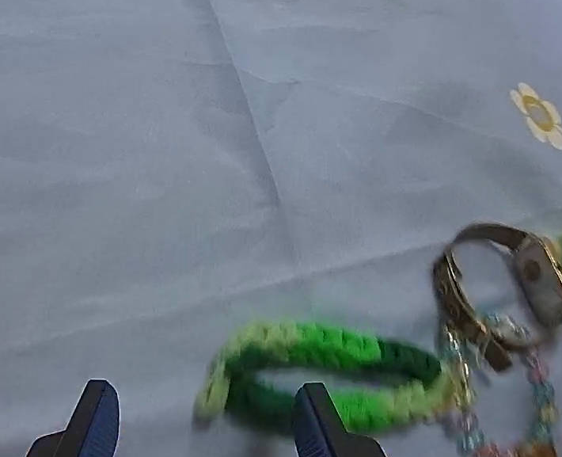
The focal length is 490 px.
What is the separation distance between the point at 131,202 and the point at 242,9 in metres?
0.117

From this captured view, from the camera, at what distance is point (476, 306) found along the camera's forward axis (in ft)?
0.601

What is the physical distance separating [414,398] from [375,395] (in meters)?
0.014

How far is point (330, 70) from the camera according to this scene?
214mm

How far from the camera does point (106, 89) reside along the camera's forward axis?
17.7cm

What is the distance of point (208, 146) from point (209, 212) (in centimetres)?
2.8

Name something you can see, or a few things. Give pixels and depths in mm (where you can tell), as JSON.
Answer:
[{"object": "blue flowered bedsheet", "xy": [68, 105], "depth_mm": 170}, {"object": "beaded chain bracelet", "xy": [506, 424]}, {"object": "wristwatch", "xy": [506, 281], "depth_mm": 195}, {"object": "braided green bracelet", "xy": [305, 375]}]

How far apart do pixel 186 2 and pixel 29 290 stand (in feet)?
0.493

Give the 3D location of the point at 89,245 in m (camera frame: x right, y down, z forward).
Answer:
(-0.062, 0.005, 0.149)

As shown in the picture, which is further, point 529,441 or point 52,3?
point 52,3

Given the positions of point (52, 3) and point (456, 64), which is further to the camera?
point (456, 64)

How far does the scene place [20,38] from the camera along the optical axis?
0.178m

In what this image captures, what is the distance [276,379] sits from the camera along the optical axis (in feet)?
0.485

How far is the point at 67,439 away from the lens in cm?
8.4

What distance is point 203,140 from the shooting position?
17.9 centimetres

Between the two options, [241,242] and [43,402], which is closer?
[43,402]

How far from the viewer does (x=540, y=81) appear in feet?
0.904

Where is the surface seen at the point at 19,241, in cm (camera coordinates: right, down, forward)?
(-8.5, 0.3, 14.3)
